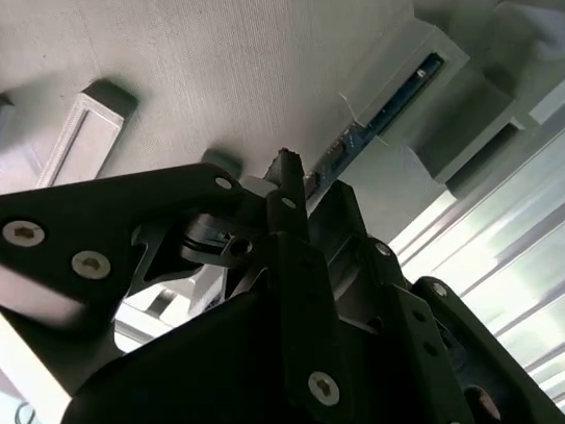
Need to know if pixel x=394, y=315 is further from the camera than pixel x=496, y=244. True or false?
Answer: false
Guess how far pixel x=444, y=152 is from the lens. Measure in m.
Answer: 0.15 m
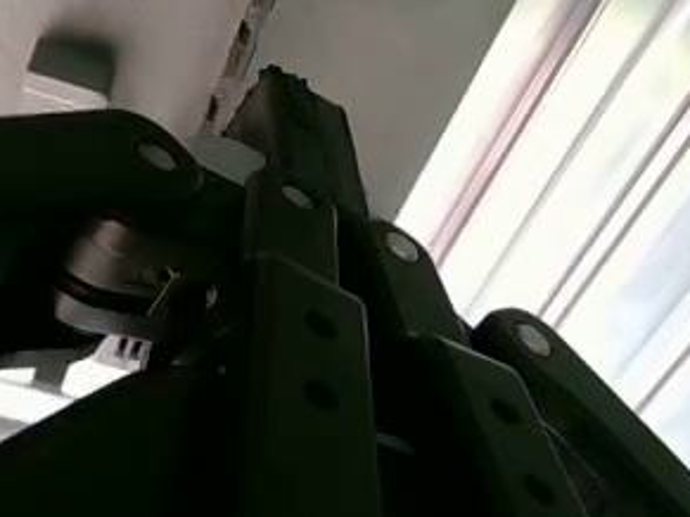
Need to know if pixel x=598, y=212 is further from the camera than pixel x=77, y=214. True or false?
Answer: true
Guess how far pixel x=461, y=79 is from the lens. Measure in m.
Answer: 0.21 m
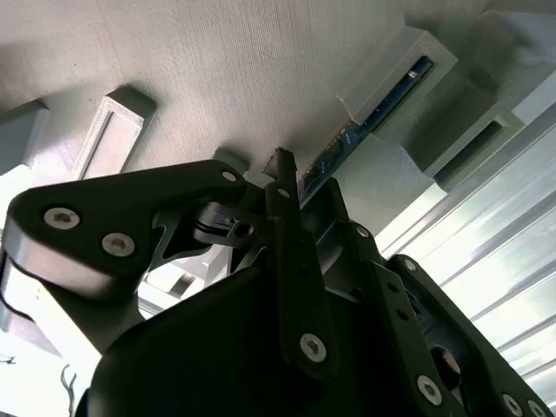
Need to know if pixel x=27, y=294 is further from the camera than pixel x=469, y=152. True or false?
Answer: false
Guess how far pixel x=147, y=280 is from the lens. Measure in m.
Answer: 0.21 m
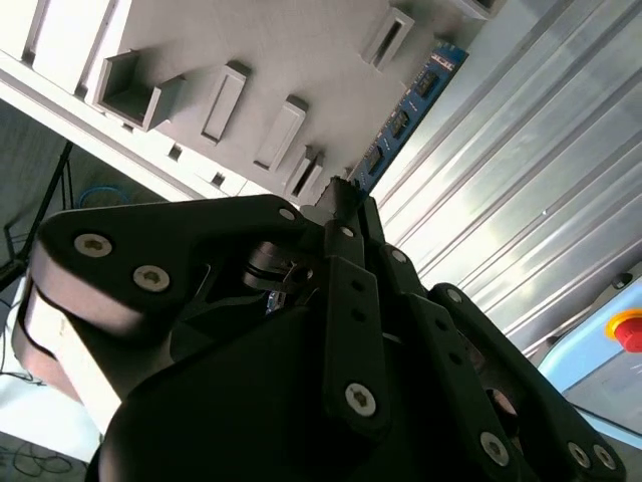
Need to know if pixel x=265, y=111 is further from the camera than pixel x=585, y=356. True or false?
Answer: false
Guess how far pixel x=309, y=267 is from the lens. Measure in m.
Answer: 0.11 m
